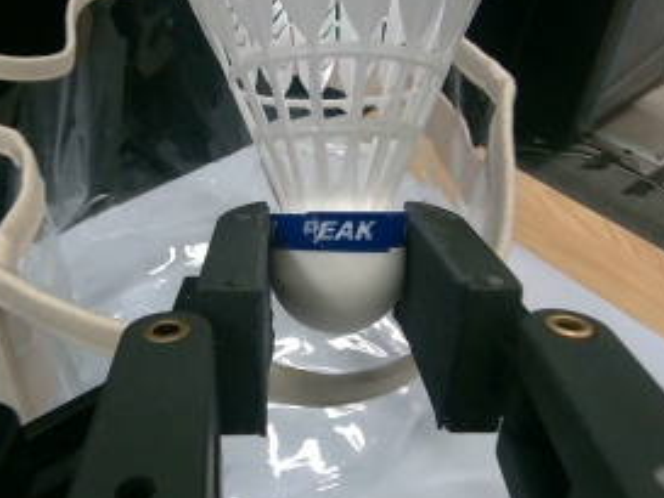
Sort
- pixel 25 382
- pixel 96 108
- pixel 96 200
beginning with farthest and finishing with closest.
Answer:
1. pixel 96 200
2. pixel 96 108
3. pixel 25 382

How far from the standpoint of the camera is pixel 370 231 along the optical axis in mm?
102

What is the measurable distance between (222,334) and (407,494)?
249 mm

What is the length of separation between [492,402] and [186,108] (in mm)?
337

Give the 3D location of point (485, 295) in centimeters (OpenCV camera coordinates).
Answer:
(2.2, 0.7, 7.9)

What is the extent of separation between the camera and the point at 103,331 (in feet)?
0.324

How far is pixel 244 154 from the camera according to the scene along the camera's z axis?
0.514 meters

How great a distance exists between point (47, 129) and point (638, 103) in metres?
2.067

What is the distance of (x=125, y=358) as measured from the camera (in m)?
0.066

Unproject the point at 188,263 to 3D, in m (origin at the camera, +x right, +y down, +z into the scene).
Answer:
(-0.113, 0.012, 0.409)

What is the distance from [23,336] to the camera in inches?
5.71

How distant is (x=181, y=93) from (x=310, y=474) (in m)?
0.260

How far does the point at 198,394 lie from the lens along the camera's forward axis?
0.060 meters

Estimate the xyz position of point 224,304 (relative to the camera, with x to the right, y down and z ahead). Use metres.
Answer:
(-0.016, 0.008, 0.076)

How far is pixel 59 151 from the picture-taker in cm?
30.3

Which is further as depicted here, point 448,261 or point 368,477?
point 368,477

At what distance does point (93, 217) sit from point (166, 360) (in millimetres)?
425

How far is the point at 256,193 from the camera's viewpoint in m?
0.471

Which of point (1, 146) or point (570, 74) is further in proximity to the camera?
point (570, 74)

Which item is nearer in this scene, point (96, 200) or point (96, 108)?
point (96, 108)

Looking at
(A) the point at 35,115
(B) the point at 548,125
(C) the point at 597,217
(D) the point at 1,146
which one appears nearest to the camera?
(D) the point at 1,146

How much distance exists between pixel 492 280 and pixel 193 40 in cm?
31.5

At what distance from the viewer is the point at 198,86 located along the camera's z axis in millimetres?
365
